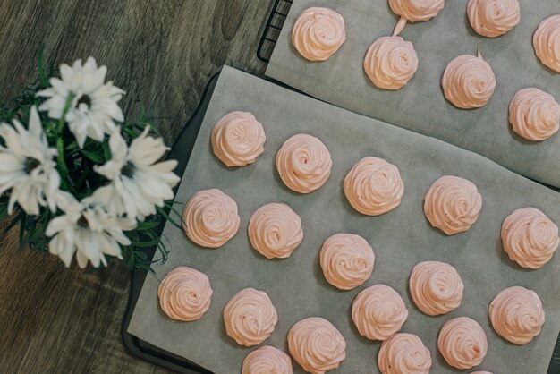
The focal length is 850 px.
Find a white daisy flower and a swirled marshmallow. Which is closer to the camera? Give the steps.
White daisy flower: pixel (137, 176), depth ≈ 53.5 cm
Swirled marshmallow: pixel (391, 61), depth ≈ 73.6 cm
Depths: 53.5 < 73.6
Answer: white daisy flower
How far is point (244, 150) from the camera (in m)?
0.71
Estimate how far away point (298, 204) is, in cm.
73.3
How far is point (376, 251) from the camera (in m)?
0.73
